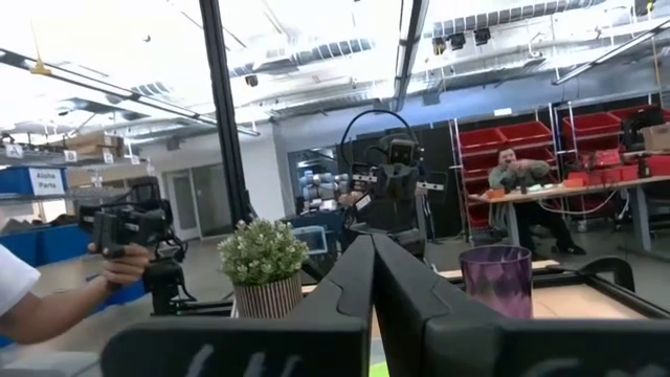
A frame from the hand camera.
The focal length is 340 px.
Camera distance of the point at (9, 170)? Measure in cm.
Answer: 267 centimetres
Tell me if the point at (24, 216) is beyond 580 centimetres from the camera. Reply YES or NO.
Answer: NO
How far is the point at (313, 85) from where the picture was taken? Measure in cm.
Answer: 455 centimetres
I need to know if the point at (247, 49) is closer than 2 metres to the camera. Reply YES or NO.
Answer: NO
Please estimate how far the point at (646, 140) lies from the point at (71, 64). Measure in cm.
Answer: 554 centimetres
